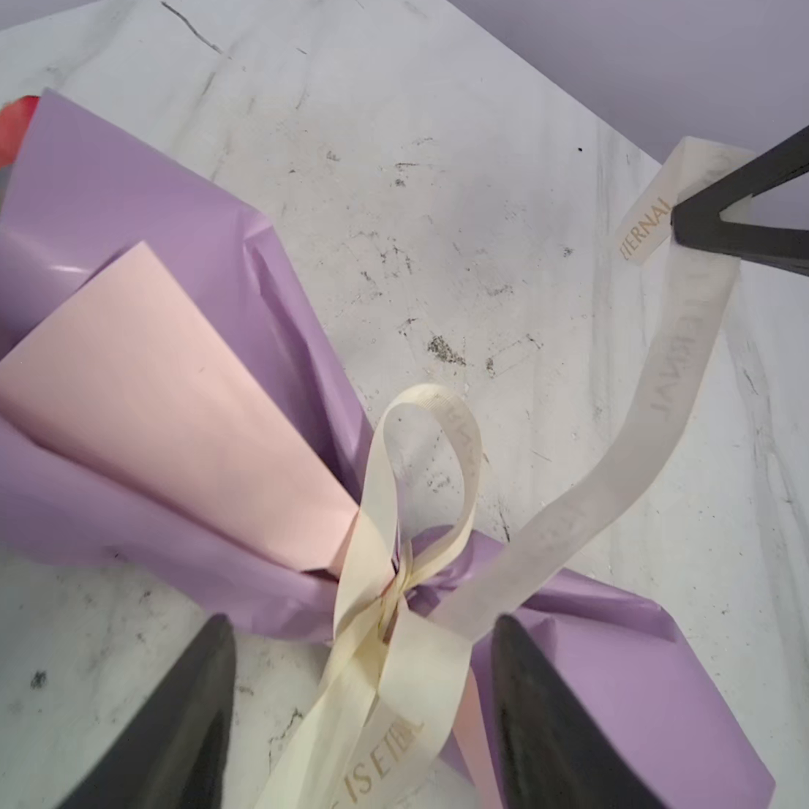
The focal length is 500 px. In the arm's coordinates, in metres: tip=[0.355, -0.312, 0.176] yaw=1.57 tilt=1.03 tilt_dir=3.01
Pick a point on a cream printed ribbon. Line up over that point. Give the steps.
Cream printed ribbon: pixel (374, 731)
Going straight down, the gripper lands at: (291, 674)
Offset right in the image ≈ 0.023 m
Offset up in the image ≈ -0.017 m
Image right, in the arm's axes = (cos(yaw), sin(yaw)) = (cos(1.57), sin(1.57)) = (0.001, 1.000)
Image up, in the arm's axes = (-sin(yaw), cos(yaw)) = (-1.000, 0.001)
Move = offset right · image right + offset up · image up = 0.023 · (0.001, 1.000) + (-0.017) · (-1.000, 0.001) = (0.017, 0.023) m
New position = tip + move = (0.355, -0.312) + (0.017, 0.023) = (0.372, -0.289) m
Distance to move = √(0.017² + 0.023²) = 0.029 m
Lined up to begin with (within 0.02 m)? 0.029 ≥ 0.02, so no
